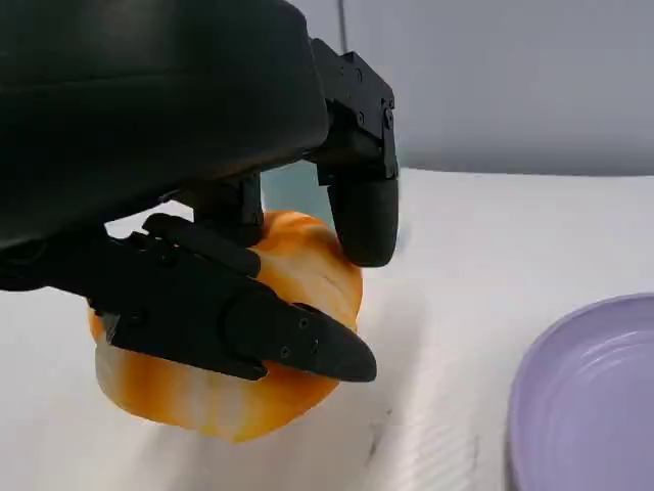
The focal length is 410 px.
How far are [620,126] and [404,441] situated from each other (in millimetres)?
376

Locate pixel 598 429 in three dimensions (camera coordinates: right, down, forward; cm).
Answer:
(11.9, 8.2, 17.9)

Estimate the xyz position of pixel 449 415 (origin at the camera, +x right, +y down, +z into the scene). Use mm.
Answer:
(58, 84, 199)

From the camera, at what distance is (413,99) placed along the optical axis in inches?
16.73

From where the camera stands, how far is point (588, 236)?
0.313 meters

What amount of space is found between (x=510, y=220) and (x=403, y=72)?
0.190 meters

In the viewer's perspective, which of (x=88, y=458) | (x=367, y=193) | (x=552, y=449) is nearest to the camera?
(x=367, y=193)

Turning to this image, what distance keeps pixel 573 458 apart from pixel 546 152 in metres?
0.329

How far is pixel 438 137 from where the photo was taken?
0.439 m

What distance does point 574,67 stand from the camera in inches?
14.47

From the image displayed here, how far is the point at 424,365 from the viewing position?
0.226 m

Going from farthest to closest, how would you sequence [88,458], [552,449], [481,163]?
1. [481,163]
2. [88,458]
3. [552,449]

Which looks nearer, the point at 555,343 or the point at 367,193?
the point at 367,193

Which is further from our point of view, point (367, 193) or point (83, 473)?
point (83, 473)

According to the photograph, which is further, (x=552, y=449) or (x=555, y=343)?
(x=555, y=343)

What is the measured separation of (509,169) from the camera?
1.420 ft

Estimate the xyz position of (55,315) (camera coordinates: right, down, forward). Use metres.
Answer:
(-0.209, 0.052, 0.300)

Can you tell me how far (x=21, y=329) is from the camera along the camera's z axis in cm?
28.9

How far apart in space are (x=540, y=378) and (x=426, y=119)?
315mm

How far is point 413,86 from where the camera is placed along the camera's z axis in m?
0.418

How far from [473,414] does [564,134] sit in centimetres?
32.4

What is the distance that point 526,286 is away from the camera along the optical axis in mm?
272

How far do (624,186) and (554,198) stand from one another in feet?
0.241
